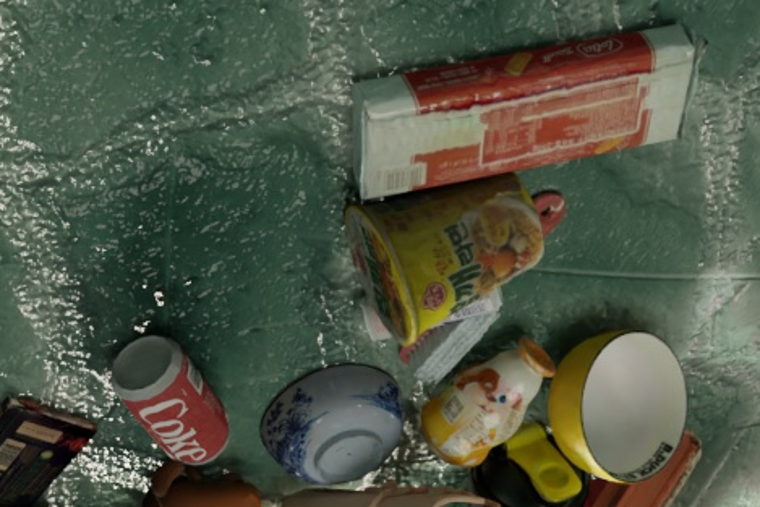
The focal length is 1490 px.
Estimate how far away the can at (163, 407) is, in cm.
102.9
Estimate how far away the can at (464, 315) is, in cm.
103.2
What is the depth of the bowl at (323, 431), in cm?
111.8
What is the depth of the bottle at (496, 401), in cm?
112.2
